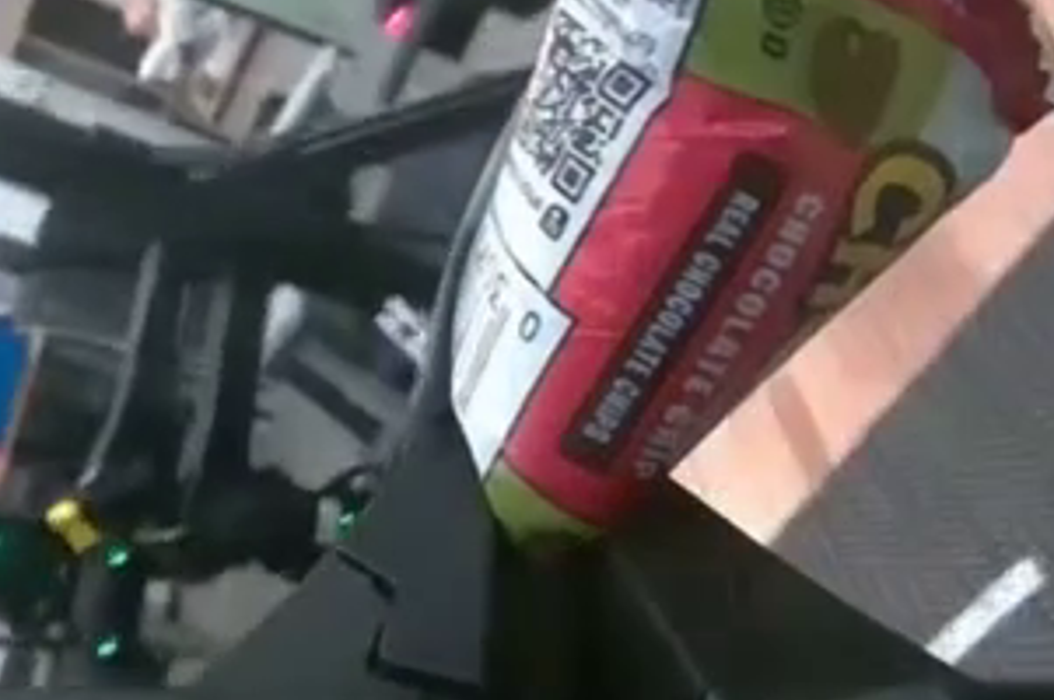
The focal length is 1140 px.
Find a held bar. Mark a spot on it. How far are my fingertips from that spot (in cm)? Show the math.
Where the fingertips would meet: pixel (505, 452), depth ≈ 10.9 cm
Held bar: pixel (709, 197), depth ≈ 7.5 cm
Ahead = object depth - fingertip depth = 7.5 - 10.9 = -3.4 cm
Right of the fingertips ≈ 1.0 cm
Down from the fingertips ≈ -2.3 cm
Distance = sqrt(ahead^2 + right^2 + down^2) = sqrt((-3.4)^2 + 1.0^2 + (-2.3)^2) = 4.2 cm
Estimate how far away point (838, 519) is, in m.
0.423
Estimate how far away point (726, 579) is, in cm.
7.1
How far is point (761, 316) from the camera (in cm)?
7.8
